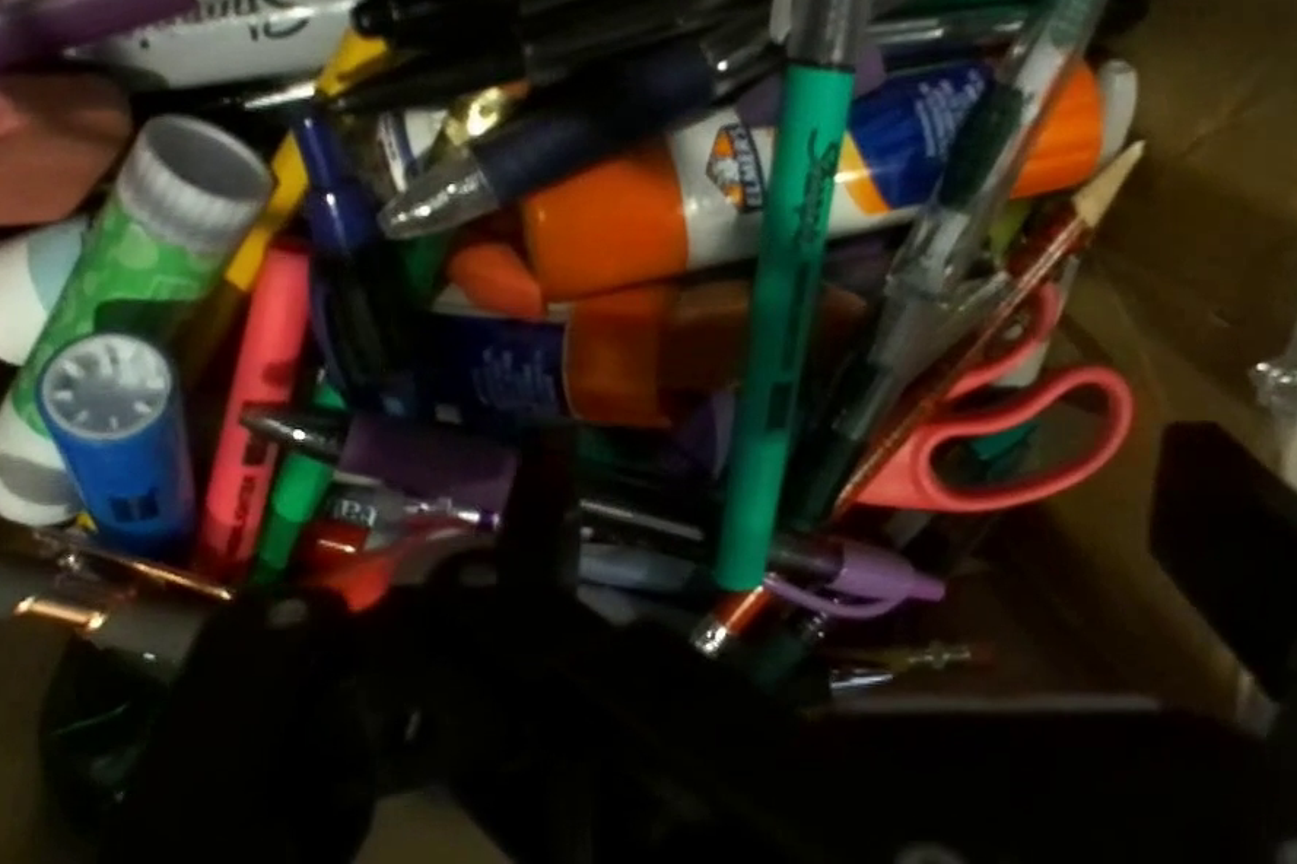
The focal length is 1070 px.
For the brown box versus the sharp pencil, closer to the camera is the brown box.
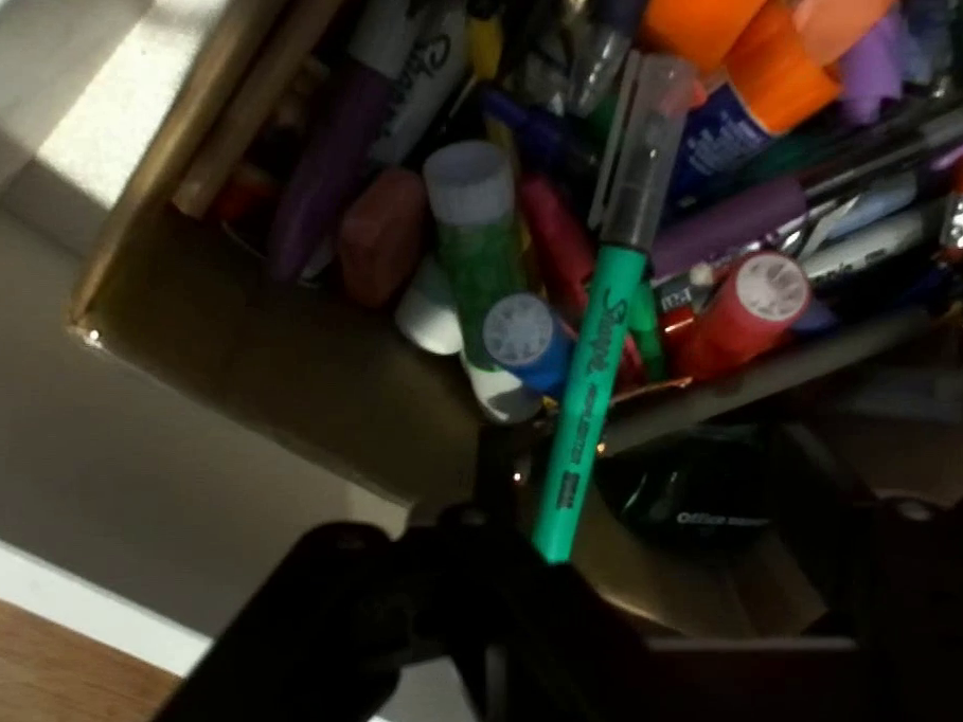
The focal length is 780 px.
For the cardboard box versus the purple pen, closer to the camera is the cardboard box.
